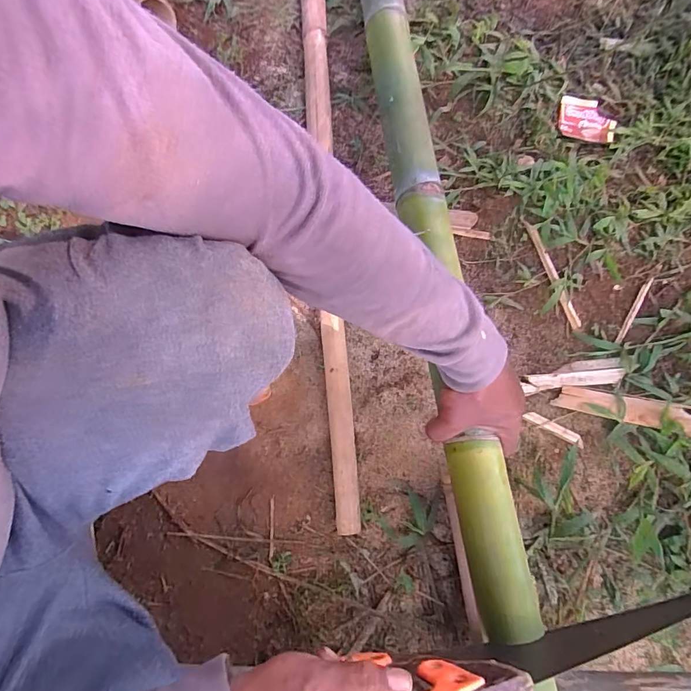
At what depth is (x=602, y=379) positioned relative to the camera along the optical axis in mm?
604

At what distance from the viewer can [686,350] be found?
605mm

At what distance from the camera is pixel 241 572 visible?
1.781ft

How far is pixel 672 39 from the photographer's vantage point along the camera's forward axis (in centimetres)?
71.9

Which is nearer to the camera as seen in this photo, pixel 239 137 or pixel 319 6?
pixel 239 137

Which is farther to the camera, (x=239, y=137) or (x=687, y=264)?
(x=687, y=264)

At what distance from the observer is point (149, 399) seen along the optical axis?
0.699 feet

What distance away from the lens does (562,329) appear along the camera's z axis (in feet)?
2.043

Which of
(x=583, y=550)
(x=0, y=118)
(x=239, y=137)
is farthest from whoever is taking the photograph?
(x=583, y=550)

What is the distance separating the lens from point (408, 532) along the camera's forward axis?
1.803ft

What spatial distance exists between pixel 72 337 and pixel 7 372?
0.047m

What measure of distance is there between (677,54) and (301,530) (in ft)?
3.118

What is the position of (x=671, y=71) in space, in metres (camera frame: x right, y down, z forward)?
(0.534, -0.449, 0.704)

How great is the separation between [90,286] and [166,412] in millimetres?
72

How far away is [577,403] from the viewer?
59.1 cm

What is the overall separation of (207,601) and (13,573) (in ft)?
0.905

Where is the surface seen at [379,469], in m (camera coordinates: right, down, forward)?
(0.045, 0.165, 0.574)

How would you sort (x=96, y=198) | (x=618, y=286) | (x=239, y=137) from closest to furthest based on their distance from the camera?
(x=96, y=198) → (x=239, y=137) → (x=618, y=286)

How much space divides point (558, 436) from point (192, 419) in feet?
1.733

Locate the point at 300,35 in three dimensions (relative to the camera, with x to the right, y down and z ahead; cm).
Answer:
(-7.2, -50.3, 70.2)

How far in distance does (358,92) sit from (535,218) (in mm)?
340

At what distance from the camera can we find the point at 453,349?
34.6 cm

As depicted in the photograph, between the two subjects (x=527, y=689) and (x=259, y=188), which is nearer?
(x=259, y=188)
